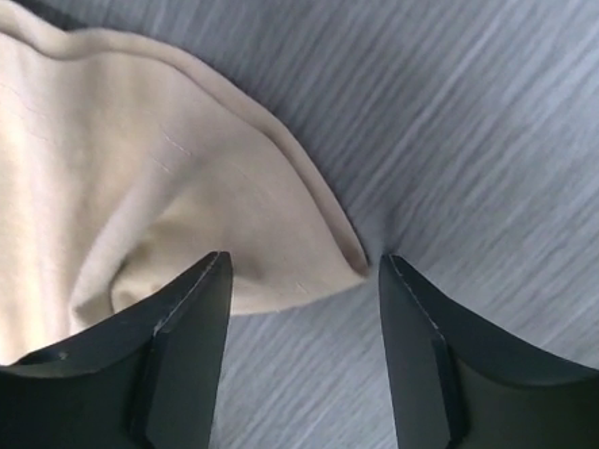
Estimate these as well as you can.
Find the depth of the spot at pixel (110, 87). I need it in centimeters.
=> 14.1 cm from the camera.
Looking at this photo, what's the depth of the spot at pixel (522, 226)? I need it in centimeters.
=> I'd estimate 13.8 cm.
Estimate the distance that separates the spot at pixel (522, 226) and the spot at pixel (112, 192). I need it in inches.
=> ~4.5 in
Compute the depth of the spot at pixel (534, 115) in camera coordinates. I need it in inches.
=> It's roughly 4.9 in from the lens.
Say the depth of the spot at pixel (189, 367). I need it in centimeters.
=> 10.3 cm.
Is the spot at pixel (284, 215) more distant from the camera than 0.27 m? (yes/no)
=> no
